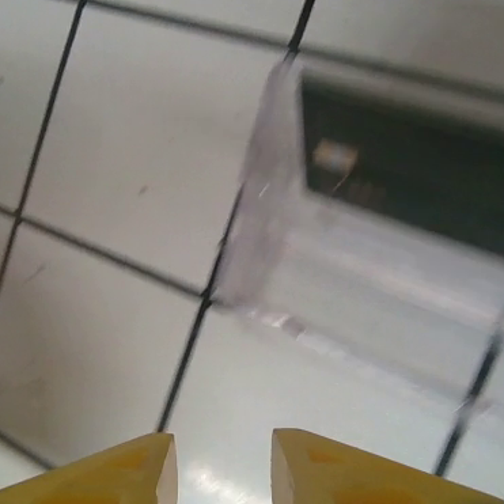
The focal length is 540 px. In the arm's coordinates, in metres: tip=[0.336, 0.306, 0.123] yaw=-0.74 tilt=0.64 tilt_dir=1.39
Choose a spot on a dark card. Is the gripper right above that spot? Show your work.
Dark card: pixel (442, 190)
Where the gripper would land: (330, 374)
Gap right in the image: about 0.039 m
Gap up in the image: about 0.056 m
Image right, in the arm's axes = (cos(yaw), sin(yaw)) = (cos(-0.74), sin(-0.74)) = (0.738, -0.674)
Image up, in the arm's axes = (-sin(yaw), cos(yaw)) = (0.674, 0.738)
Move = gap right * image right + gap up * image up = 0.039 * (0.738, -0.674) + 0.056 * (0.674, 0.738) = (0.067, 0.015) m
Goal = tip + move = (0.336, 0.306) + (0.067, 0.015) = (0.403, 0.321) m
Length of the move = sqrt(0.067^2 + 0.015^2) = 0.069 m
Lined up (within 0.02 m)? 0.069 >= 0.02, so no
